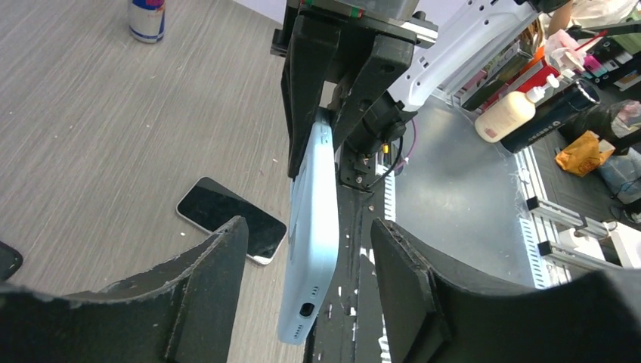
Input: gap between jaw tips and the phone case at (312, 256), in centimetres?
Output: 2.6 cm
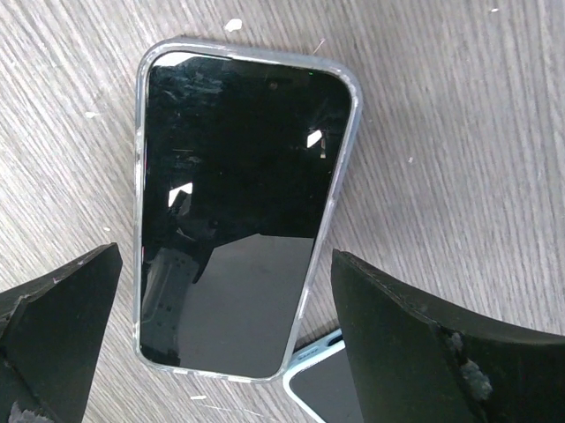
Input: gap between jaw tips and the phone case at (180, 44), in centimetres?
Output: 7.7 cm
